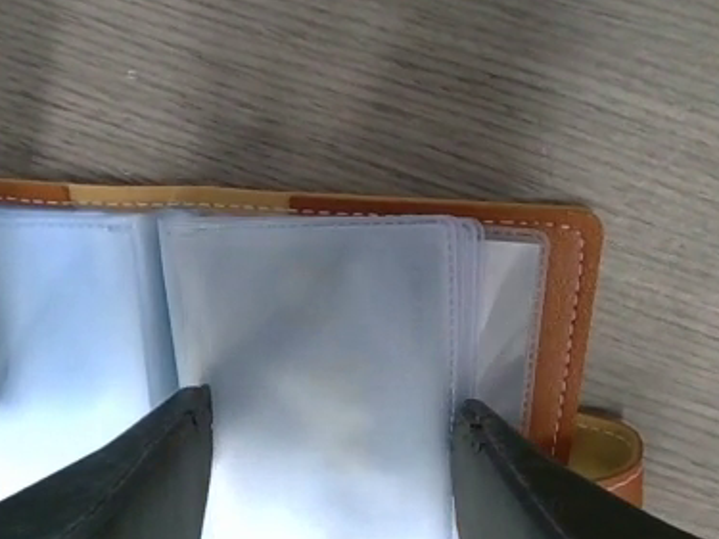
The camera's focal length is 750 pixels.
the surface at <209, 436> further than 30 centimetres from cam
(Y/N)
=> N
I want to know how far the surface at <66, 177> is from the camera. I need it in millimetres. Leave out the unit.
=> 149
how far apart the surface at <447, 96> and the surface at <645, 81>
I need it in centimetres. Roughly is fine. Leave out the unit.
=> 3
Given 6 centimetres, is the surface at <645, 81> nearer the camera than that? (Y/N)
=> N
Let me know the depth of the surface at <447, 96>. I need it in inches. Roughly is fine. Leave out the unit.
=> 5
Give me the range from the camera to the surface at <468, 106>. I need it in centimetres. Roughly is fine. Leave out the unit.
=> 14
